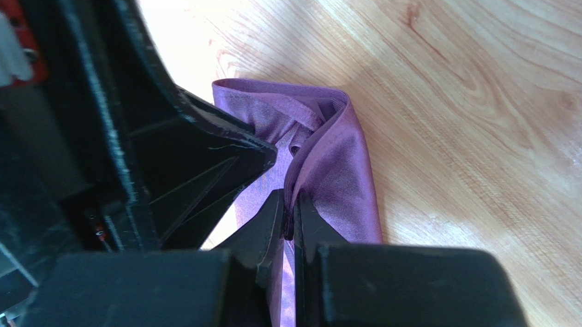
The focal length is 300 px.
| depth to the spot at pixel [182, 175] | 10.6 cm |
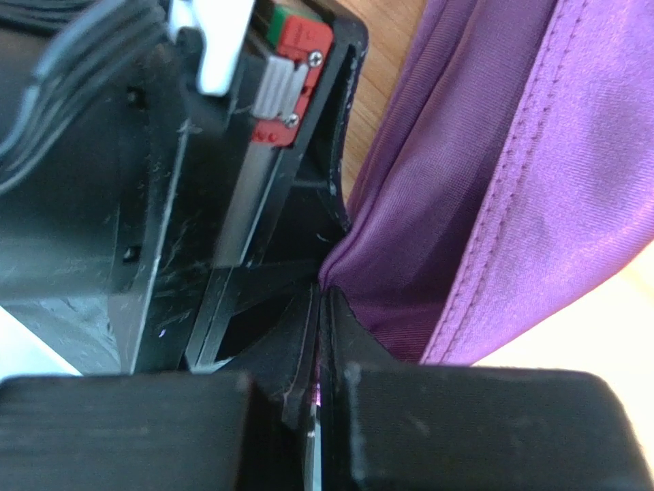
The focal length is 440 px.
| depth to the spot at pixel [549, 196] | 11.4 cm |
